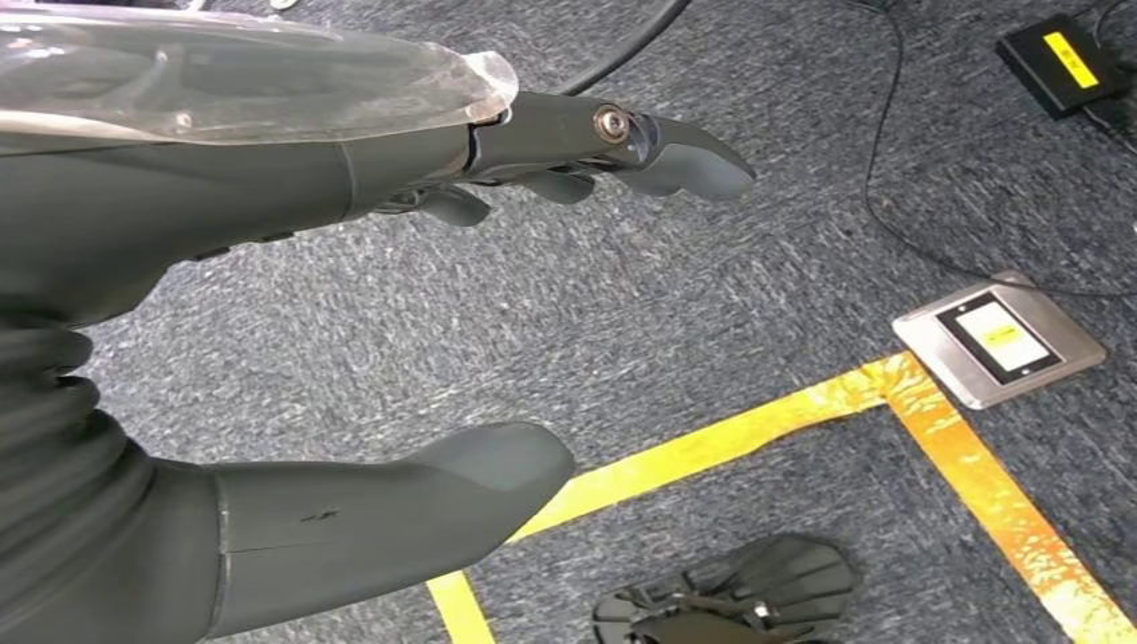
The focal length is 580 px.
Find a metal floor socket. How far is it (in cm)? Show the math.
Position in the image: (996, 341)
Opposite edges: (978, 287), (1021, 393)
Size in the image = sqrt((1021 - 978)^2 + (393 - 287)^2) = 114 px
Physical size: about 10.4 cm
Depth = focal length * physical size / size in the image = 580 * 10.4 / 114 = 52.9 cm
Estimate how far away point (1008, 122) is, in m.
0.563
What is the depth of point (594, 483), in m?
0.585
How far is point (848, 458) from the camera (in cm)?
53.5
